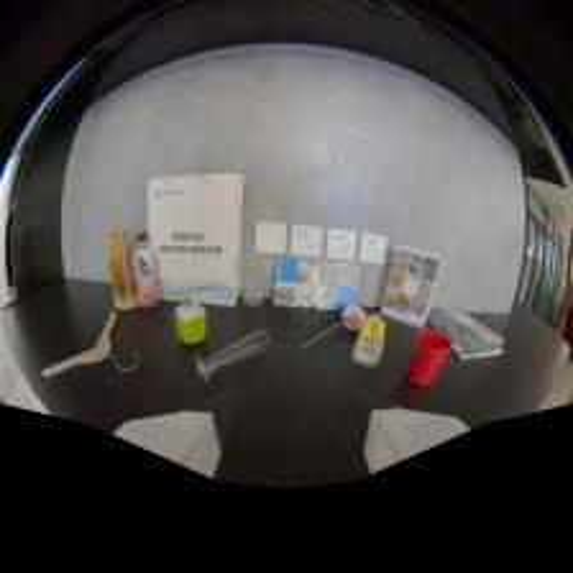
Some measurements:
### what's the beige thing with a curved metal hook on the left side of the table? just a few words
a clothes hanger

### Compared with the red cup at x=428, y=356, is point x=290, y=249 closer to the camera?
no

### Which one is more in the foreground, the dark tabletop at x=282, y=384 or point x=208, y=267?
dark tabletop at x=282, y=384

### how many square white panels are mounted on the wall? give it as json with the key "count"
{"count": 4}

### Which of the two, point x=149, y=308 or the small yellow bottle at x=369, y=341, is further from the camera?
point x=149, y=308

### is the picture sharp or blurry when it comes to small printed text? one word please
blurry

